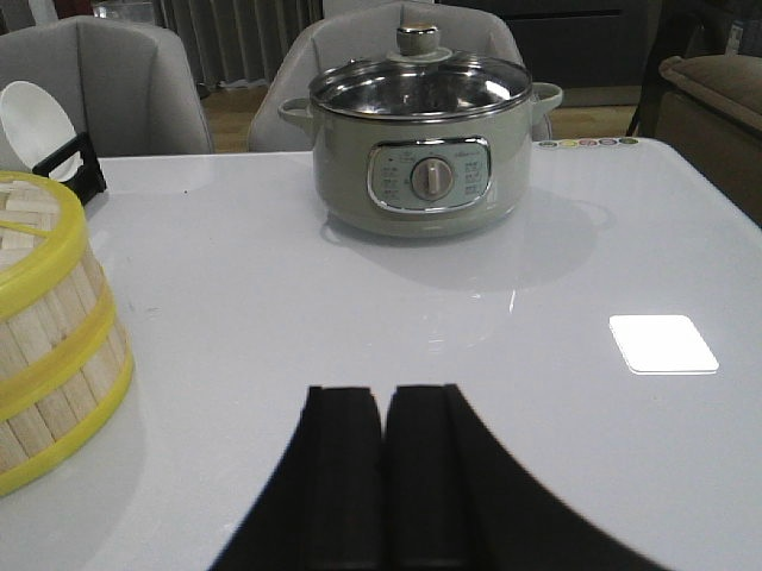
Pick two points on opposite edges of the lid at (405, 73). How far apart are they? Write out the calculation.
Real size ~ 22.7 cm
Edge pixels: (322, 73), (529, 73)
Size in the image = 529 - 322 = 207 px
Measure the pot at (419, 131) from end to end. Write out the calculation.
Real size ~ 24.9 cm
Edge pixels: (310, 88), (526, 186)
Size in the image = sqrt((526 - 310)**2 + (186 - 88)**2) = 237 px
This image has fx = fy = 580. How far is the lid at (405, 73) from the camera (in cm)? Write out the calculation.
Distance = focal length * real size / size in the image = 580 * 22.7 / 207 = 63.6 cm
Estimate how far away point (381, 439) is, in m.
0.103
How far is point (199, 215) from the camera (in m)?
0.699
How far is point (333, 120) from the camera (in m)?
0.567
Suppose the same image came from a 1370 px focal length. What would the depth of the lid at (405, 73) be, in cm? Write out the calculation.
Distance = focal length * real size / size in the image = 1370 * 22.7 / 207 = 150.2 cm
